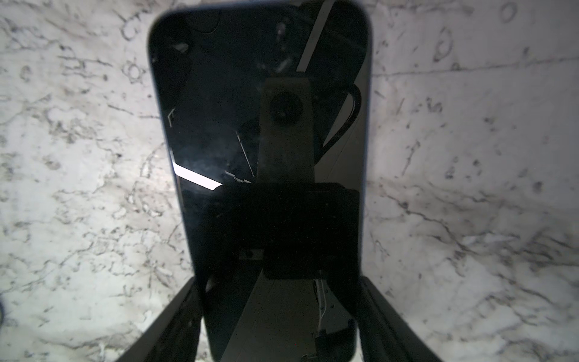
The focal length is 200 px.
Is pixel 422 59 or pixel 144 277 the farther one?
pixel 144 277

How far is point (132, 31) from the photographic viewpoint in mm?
71

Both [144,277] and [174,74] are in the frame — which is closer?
[174,74]

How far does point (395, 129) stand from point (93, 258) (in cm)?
14.3

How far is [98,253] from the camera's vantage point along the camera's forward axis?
0.09 metres

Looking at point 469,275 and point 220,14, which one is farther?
point 469,275

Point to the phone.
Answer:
(260, 131)

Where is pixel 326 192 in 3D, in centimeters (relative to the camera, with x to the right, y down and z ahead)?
(1.8, 0.7, 8.2)

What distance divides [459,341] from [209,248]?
0.14 meters

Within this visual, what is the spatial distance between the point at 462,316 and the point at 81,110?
7.55 inches

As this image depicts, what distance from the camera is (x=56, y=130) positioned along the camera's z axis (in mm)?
80

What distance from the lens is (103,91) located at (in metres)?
0.08

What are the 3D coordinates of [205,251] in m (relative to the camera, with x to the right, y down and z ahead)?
(-0.033, 0.031, 0.088)

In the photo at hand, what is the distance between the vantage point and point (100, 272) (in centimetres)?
9.6

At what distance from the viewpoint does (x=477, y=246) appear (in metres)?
0.09

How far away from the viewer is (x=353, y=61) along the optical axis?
2.86 inches

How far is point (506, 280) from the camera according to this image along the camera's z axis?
96mm

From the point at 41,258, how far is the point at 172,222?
6.6cm
